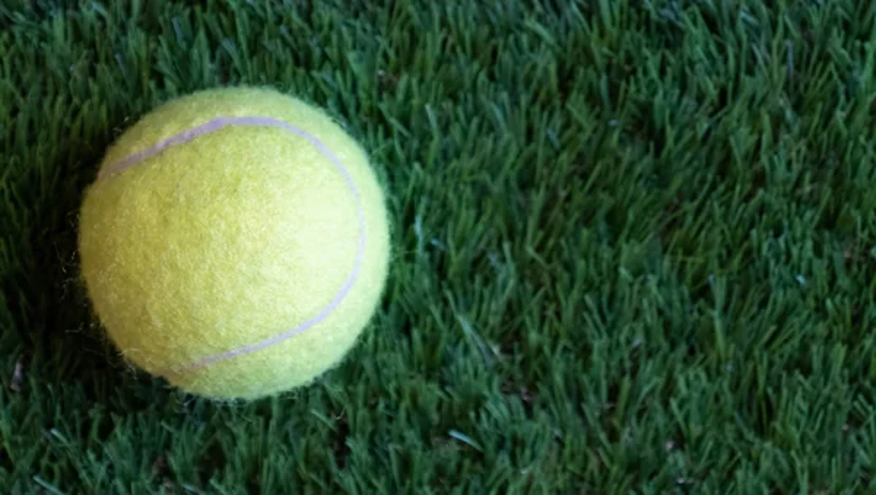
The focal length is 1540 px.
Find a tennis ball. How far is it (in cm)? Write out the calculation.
Location: (234, 243)
Opposite edges: (199, 394), (272, 91)
Size in the image = sqrt((272 - 199)**2 + (394 - 91)**2) = 312 px
Physical size ~ 6.7 cm
Distance = focal length * physical size / size in the image = 1540 * 6.7 / 312 = 33.1 cm
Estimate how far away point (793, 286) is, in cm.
36.6
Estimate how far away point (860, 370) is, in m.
0.355
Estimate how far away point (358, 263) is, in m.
0.336
